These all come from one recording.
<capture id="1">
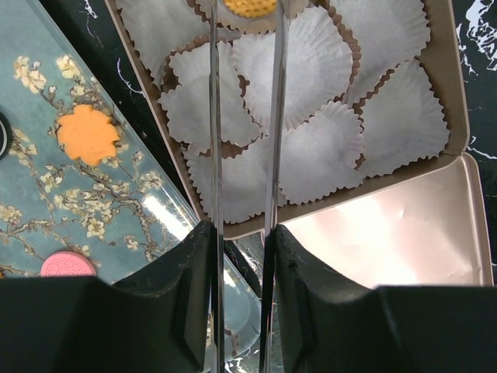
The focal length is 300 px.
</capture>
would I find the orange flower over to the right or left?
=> left
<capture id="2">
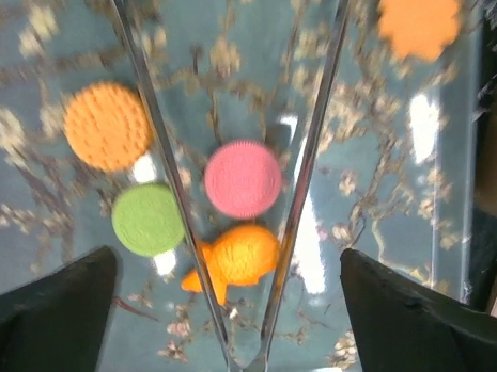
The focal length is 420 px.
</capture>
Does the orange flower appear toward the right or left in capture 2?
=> right
